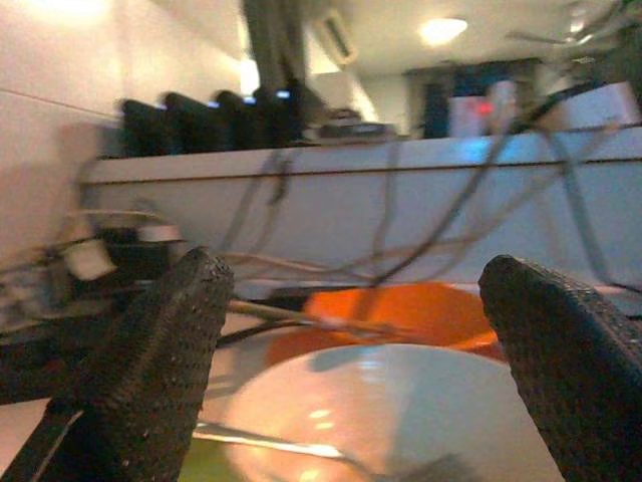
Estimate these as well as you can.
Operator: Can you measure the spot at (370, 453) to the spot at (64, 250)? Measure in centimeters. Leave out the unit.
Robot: 48.5
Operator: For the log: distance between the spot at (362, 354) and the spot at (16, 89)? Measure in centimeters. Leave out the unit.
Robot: 68.3
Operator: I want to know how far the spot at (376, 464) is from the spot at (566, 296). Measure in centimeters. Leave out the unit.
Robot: 19.8
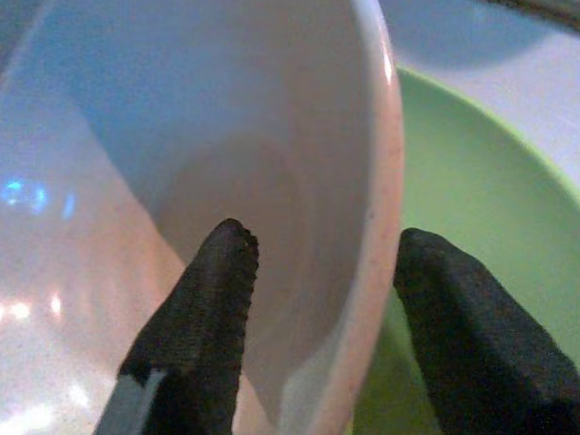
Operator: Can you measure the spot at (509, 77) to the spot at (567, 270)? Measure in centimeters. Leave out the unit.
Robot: 6.8
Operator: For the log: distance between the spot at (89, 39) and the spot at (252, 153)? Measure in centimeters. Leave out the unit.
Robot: 7.1
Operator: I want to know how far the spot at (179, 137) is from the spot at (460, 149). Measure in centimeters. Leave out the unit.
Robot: 9.7
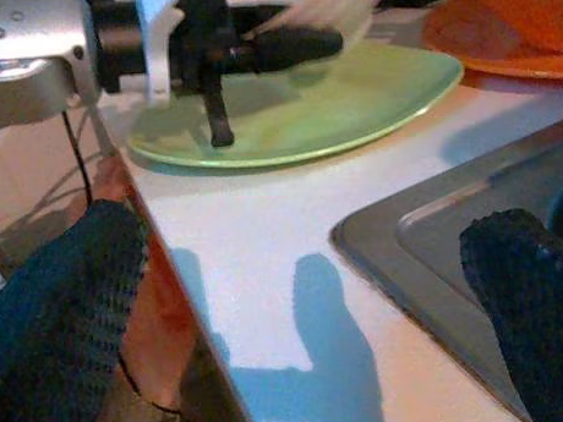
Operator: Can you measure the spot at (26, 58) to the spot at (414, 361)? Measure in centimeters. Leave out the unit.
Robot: 20.8
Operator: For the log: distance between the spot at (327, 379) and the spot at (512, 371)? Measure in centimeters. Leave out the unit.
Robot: 9.1
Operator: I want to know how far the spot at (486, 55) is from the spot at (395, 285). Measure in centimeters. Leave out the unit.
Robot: 24.2
